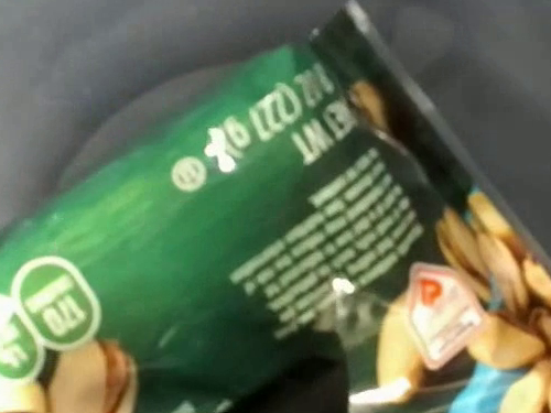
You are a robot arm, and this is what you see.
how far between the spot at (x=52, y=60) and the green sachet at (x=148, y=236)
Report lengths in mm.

57 millimetres

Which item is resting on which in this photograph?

The green packet is resting on the dark grey surface.

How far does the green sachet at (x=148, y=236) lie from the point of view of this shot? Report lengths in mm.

145 millimetres

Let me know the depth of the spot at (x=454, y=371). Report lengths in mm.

152 millimetres

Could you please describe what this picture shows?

The picture shows a close, slightly blurred view of a green packet with pale printed text and pictures of nuts, seen upside down against a dark grey background.

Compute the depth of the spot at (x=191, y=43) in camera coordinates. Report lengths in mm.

189 millimetres

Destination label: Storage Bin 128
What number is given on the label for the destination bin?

The destination bin number is 128.

